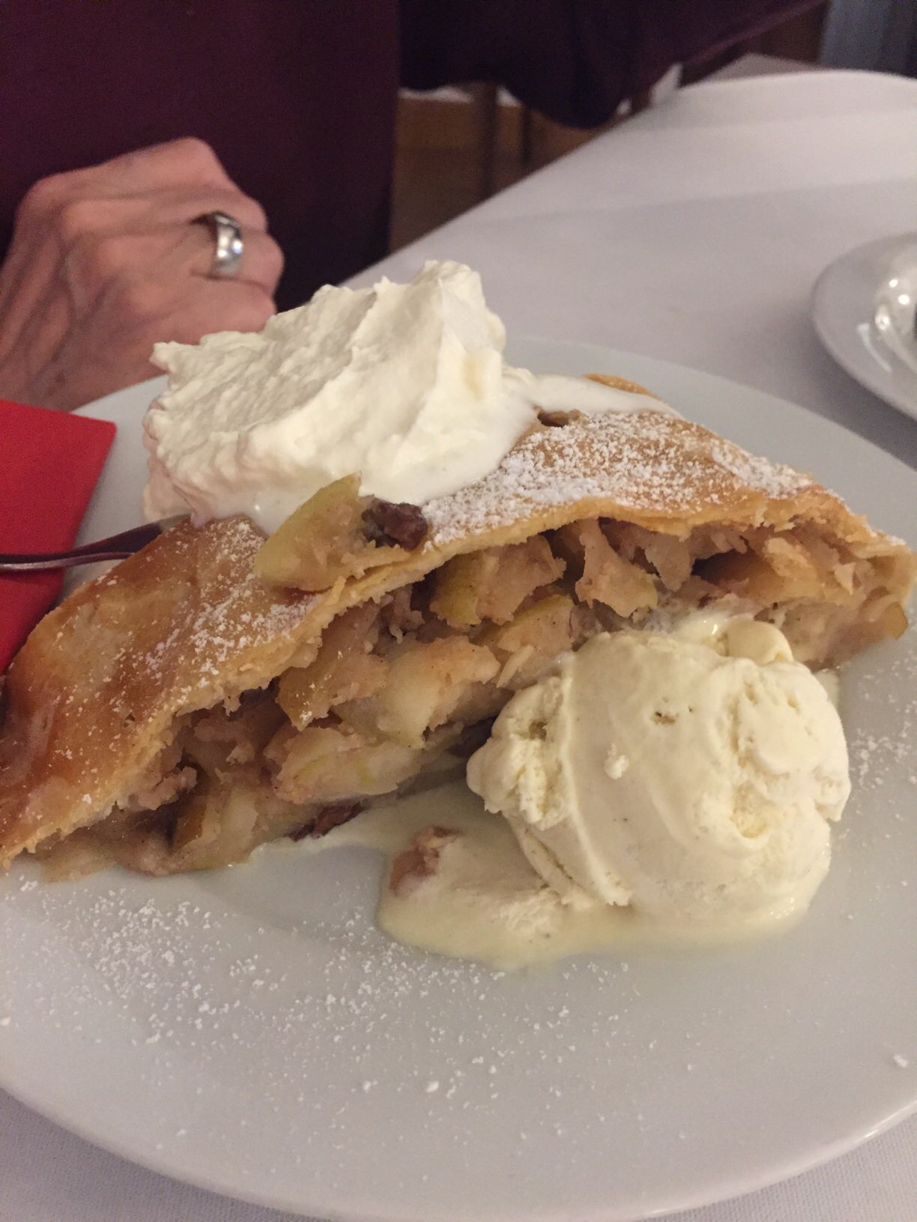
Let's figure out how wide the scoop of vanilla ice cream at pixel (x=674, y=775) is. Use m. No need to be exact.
The scoop of vanilla ice cream at pixel (x=674, y=775): about 0.06 m.

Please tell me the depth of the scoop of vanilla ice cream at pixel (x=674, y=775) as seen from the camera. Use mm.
Somewhere near 214 mm.

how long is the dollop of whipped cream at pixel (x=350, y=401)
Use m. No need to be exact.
Roughly 0.08 m at its longest.

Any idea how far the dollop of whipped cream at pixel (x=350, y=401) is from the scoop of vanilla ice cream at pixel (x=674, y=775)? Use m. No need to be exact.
Approximately 0.08 m.

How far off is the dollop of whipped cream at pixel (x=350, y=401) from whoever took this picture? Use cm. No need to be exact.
It's 23 cm away.

